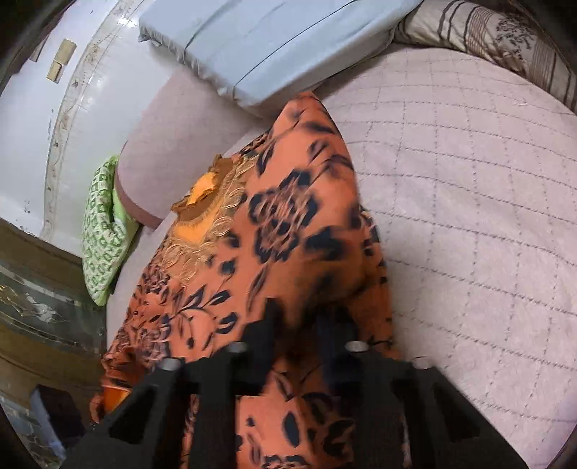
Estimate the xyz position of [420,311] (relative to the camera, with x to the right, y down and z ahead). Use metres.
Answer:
(0.080, 0.042, 0.117)

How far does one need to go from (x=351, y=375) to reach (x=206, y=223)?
286mm

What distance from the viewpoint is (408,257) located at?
134mm

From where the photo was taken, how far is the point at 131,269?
0.547 metres

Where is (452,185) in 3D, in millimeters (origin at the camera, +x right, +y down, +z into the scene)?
(116, -43, 125)

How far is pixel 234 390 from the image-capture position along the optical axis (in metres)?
0.060

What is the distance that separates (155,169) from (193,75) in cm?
23.4

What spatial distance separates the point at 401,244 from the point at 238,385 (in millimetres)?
131

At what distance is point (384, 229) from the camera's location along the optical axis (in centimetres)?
15.2

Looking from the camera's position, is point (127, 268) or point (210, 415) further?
point (127, 268)

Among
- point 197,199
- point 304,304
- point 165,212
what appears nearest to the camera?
point 304,304

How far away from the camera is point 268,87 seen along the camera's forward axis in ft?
0.699

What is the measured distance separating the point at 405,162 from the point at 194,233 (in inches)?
11.33

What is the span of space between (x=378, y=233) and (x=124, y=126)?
86.1cm

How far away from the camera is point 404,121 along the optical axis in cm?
16.7

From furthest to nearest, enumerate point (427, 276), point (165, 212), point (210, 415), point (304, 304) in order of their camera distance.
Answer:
point (165, 212) > point (427, 276) > point (304, 304) > point (210, 415)

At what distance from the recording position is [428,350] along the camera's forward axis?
4.11 inches

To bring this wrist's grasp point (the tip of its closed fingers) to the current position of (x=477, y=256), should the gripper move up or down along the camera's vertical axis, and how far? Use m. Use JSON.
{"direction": "up", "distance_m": 0.029}

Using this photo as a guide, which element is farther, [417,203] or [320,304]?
[417,203]

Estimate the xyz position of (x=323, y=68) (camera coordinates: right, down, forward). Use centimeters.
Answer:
(3.8, -21.6, 20.8)

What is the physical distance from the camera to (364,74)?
22.5cm

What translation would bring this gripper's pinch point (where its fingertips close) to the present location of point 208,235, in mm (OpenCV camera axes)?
(-115, -49, 159)

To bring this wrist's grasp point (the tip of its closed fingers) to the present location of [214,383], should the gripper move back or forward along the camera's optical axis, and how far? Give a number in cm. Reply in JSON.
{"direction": "back", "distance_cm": 7.0}

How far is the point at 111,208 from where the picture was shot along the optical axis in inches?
21.04

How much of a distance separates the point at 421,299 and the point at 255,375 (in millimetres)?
108

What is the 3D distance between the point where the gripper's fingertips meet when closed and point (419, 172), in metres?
0.136

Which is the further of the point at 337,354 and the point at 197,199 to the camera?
the point at 197,199
